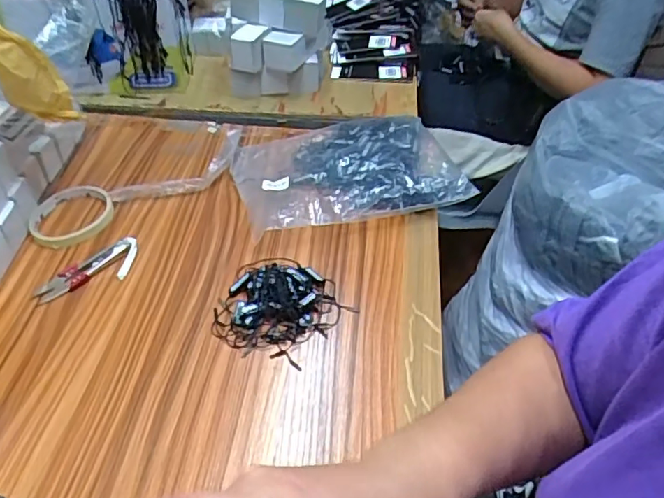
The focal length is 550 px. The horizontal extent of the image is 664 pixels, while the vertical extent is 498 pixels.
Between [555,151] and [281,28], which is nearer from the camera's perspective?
[281,28]

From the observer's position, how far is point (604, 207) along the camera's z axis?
0.75 meters

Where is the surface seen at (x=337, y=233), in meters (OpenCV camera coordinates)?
(0.006, -0.016, 0.581)

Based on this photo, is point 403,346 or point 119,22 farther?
point 119,22

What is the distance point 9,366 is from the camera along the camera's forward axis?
0.47 metres

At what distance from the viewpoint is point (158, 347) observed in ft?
1.62

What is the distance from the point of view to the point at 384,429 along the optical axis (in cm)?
44.1

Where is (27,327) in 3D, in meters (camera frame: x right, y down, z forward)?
(-0.279, 0.072, 0.507)

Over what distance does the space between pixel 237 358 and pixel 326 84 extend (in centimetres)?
47.6

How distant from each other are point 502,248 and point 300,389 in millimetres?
610

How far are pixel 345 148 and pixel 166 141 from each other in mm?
239

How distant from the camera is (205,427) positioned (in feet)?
1.45

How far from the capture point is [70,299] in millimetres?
531

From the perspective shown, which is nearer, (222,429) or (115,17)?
(222,429)

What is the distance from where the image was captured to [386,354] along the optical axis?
491 mm

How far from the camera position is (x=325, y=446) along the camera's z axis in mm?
427

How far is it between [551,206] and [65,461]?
0.67 m

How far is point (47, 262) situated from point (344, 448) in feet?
1.20

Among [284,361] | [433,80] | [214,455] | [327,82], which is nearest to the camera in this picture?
[214,455]

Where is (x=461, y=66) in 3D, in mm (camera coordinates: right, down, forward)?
(294, -412, 1251)

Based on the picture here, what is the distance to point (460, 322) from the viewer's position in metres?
1.20

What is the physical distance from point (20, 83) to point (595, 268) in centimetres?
70.7

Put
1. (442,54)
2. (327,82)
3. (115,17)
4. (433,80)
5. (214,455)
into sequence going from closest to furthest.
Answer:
(214,455) → (115,17) → (327,82) → (433,80) → (442,54)
